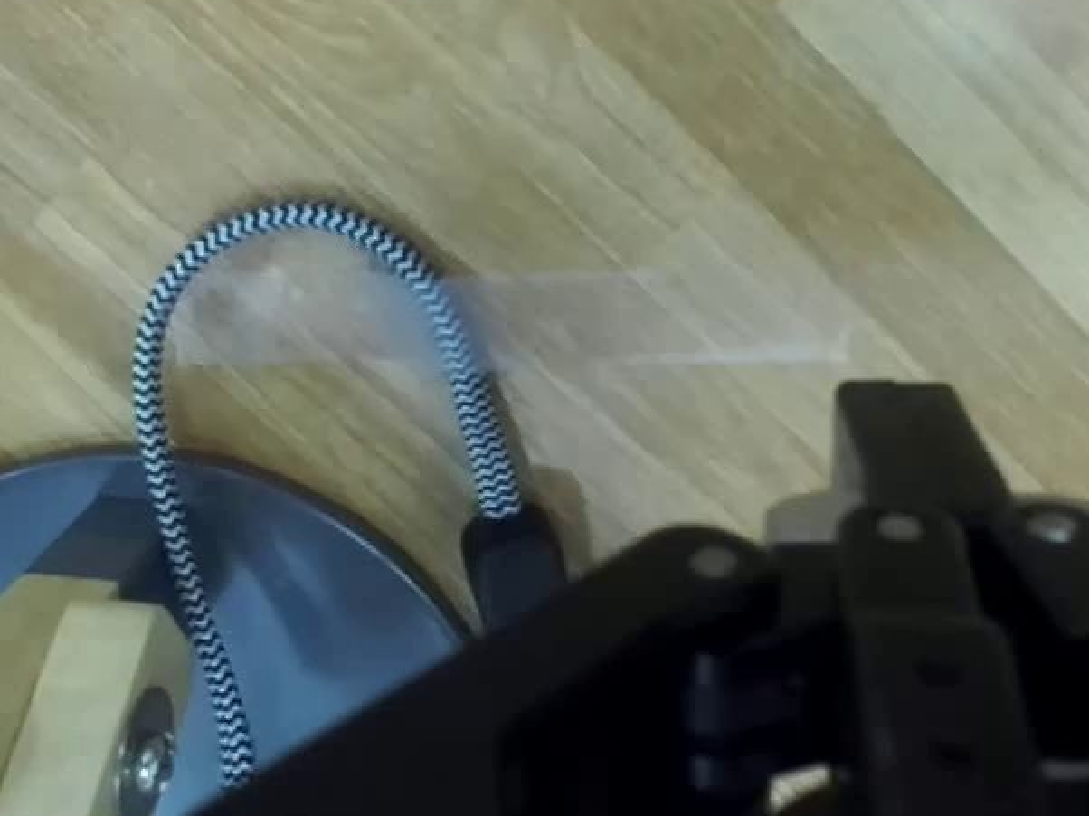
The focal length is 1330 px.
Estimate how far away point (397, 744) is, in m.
0.096
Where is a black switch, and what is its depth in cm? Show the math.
Pixel: (512, 559)
Edges: (466, 577), (565, 550)
Size in the image = sqrt((565 - 466)^2 + (577 - 550)^2) = 103 px
Actual size ≈ 2.0 cm
Depth = focal length * actual size / size in the image = 1330 * 2.0 / 103 = 25.8 cm
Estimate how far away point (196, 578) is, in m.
0.264
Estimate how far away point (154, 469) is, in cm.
24.6
